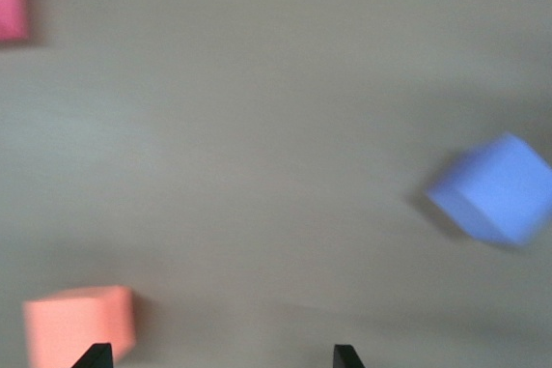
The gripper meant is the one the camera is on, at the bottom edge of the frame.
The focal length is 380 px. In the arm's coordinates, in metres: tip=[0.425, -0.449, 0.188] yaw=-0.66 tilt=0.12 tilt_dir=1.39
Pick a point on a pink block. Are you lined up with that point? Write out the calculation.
Pink block: at (68, 321)
Spot straight below the gripper: (247, 292)
Gap right in the image ~ -0.149 m
Gap up in the image ~ -0.015 m
Image right, in the arm's axes = (cos(yaw), sin(yaw)) = (cos(-0.66), sin(-0.66)) = (0.790, -0.613)
Image up, in the arm's axes = (-sin(yaw), cos(yaw)) = (0.613, 0.790)
Move = gap right * image right + gap up * image up = -0.149 * (0.790, -0.613) + (-0.015) * (0.613, 0.790) = (-0.127, 0.079) m
Goal = tip + move = (0.425, -0.449) + (-0.127, 0.079) = (0.298, -0.370) m
Length of the move = sqrt((-0.127)**2 + 0.079**2) = 0.150 m
Lined up (within 0.02 m)? 0.150 >= 0.02, so no
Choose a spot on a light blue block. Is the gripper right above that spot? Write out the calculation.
Light blue block: at (495, 193)
Spot straight below the gripper: (247, 292)
Gap right in the image ~ 0.197 m
Gap up in the image ~ 0.085 m
Image right, in the arm's axes = (cos(yaw), sin(yaw)) = (cos(-0.66), sin(-0.66)) = (0.790, -0.613)
Image up, in the arm's axes = (-sin(yaw), cos(yaw)) = (0.613, 0.790)
Move = gap right * image right + gap up * image up = 0.197 * (0.790, -0.613) + 0.085 * (0.613, 0.790) = (0.208, -0.054) m
Goal = tip + move = (0.425, -0.449) + (0.208, -0.054) = (0.633, -0.503) m
Length of the move = sqrt(0.208**2 + (-0.054)**2) = 0.215 m
Lined up (within 0.02 m)? 0.215 >= 0.02, so no
